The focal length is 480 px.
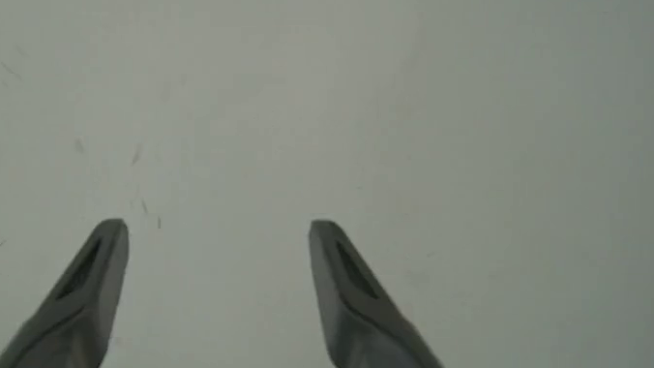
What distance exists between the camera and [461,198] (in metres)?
0.45

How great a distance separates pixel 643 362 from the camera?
49.1 cm

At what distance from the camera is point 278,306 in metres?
0.47

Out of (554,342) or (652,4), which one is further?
(554,342)

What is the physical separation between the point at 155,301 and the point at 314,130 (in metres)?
0.24

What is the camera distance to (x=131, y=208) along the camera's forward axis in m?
0.44

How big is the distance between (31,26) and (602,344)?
598 mm

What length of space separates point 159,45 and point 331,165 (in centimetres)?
18.8

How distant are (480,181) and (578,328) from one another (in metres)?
0.17

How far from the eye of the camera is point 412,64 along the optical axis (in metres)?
0.41

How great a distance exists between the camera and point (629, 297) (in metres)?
0.47

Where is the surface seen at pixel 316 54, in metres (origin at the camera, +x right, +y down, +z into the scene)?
(-0.009, -0.109, 0.409)

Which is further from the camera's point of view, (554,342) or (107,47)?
(554,342)

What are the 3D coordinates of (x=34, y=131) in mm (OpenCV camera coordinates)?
(-284, -51, 418)

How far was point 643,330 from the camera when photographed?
481mm

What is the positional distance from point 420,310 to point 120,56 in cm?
36.4

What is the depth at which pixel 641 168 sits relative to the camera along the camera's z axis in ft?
1.45

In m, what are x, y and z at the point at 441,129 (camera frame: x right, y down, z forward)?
(0.094, -0.046, 0.429)

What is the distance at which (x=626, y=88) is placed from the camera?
424 millimetres

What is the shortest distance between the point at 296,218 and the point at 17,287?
1.021 feet
